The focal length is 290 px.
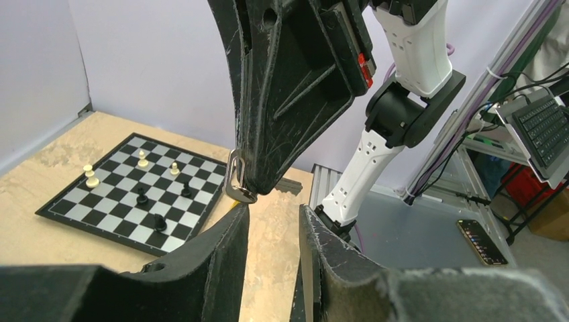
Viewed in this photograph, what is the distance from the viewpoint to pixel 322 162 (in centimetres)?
91.0

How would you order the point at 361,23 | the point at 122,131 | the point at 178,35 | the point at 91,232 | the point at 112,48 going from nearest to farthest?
1. the point at 361,23
2. the point at 91,232
3. the point at 178,35
4. the point at 112,48
5. the point at 122,131

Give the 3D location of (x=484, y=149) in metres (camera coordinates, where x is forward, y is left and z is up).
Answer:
(1.225, -0.840, 0.061)

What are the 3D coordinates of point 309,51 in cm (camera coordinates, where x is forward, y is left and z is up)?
(15.5, -1.1, 6.0)

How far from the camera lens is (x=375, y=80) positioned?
2.332ft

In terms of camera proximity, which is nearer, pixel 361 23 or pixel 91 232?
pixel 361 23

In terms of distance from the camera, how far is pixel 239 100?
14.4 centimetres

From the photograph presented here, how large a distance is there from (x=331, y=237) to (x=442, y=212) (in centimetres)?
91.3

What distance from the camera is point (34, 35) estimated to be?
26.33 inches

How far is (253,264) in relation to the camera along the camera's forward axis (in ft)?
2.05

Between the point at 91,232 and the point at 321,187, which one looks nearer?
the point at 91,232

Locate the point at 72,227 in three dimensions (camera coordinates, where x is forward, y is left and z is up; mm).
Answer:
(580, 440, -129)

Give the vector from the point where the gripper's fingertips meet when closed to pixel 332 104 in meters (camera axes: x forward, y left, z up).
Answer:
(0.017, -0.033, 0.058)

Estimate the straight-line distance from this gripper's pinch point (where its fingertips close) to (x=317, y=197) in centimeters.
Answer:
67.5

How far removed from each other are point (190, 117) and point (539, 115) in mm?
909

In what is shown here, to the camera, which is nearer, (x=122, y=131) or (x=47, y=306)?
(x=47, y=306)

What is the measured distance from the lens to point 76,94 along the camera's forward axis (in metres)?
0.84

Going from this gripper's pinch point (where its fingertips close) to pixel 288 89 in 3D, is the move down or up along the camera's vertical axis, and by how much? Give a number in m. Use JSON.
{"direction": "up", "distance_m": 0.062}

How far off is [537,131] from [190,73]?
846 mm

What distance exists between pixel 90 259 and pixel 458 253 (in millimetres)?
874

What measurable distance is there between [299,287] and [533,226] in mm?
2461

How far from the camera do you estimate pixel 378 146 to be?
0.48 meters

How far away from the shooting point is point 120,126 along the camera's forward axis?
859 mm

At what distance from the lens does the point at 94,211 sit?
612 millimetres

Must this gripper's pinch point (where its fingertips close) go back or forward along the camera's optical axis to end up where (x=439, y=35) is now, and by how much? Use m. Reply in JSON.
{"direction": "forward", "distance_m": 0.186}

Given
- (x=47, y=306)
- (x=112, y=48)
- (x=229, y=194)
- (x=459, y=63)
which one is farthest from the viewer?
(x=112, y=48)

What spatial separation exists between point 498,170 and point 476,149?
4.186 feet
